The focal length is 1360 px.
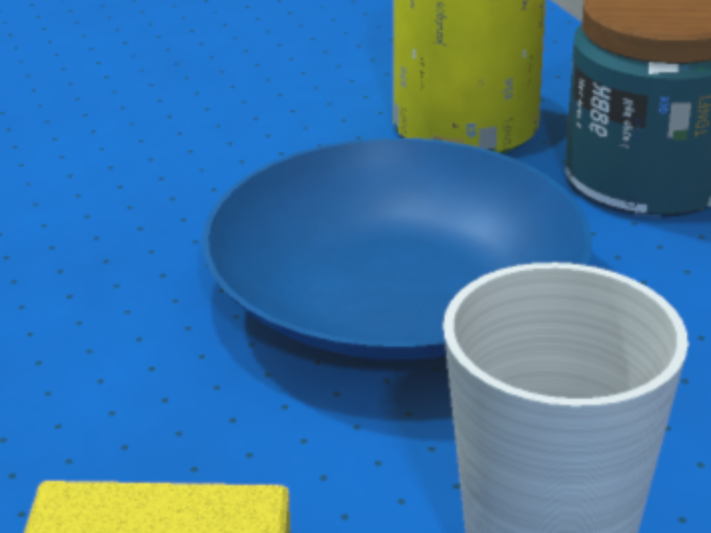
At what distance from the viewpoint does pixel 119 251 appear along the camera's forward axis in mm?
676

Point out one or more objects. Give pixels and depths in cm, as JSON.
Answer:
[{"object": "jar", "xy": [469, 27], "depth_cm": 69.8}]

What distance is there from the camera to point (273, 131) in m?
0.78

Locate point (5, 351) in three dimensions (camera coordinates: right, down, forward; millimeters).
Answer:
(-158, 39, 609)

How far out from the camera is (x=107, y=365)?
1.966ft

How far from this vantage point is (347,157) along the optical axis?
692 millimetres

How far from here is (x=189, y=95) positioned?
2.690ft

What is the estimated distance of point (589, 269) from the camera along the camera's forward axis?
1.510 feet

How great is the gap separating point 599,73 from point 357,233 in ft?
0.46

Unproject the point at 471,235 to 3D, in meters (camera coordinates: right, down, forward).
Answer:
(0.056, -0.015, 0.671)

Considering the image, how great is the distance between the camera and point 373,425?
565mm

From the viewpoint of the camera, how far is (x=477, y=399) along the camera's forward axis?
1.377 feet
